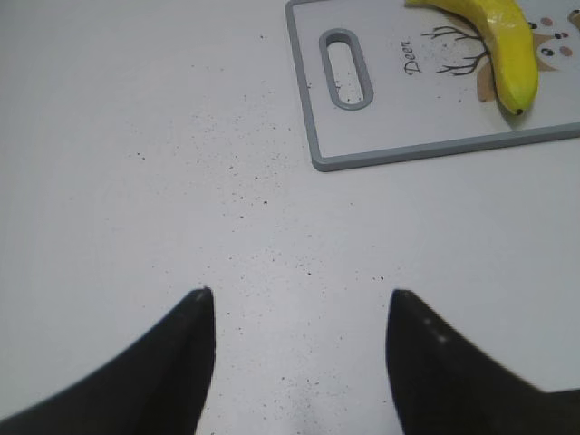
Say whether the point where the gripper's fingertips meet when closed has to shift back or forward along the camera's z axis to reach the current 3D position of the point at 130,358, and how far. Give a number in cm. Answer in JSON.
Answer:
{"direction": "back", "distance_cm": 3.7}

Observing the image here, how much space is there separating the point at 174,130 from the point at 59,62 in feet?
0.54

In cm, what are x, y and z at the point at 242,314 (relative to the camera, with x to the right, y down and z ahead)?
(-3.4, 8.0, 31.5)

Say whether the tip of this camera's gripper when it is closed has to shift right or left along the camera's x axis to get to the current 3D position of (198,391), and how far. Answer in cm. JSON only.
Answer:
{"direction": "left", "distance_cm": 2.4}

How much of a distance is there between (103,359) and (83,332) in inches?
1.03

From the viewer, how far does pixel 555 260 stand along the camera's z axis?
0.32 metres

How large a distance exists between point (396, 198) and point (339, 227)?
54 millimetres

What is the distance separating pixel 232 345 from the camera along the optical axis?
0.30 meters

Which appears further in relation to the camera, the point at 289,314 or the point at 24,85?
the point at 24,85

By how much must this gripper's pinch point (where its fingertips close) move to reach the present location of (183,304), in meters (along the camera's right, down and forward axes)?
(-0.028, -0.011, -0.013)

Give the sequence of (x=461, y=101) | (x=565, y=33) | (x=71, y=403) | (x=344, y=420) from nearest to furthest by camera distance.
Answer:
1. (x=71, y=403)
2. (x=344, y=420)
3. (x=461, y=101)
4. (x=565, y=33)

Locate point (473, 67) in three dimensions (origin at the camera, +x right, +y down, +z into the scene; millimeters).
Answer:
(172, -126, 421)

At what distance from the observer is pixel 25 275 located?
1.120 feet

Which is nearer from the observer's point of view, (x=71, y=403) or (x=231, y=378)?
(x=71, y=403)

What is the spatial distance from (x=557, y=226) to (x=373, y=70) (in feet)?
0.69

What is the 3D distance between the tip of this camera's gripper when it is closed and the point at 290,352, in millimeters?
192

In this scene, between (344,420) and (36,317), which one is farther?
(36,317)

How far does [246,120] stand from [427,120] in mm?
161

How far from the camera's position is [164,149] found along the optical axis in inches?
15.61

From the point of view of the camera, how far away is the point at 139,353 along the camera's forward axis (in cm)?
8.5

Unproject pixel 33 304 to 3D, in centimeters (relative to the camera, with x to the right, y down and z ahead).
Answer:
(-18.7, 7.5, 32.9)

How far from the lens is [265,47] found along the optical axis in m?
0.46

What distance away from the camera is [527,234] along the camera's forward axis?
13.17 inches

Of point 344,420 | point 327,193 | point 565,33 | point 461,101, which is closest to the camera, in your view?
point 344,420

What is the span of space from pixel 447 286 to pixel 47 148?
35.8 cm

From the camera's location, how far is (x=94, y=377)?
0.08 m

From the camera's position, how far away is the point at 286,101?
0.42 m
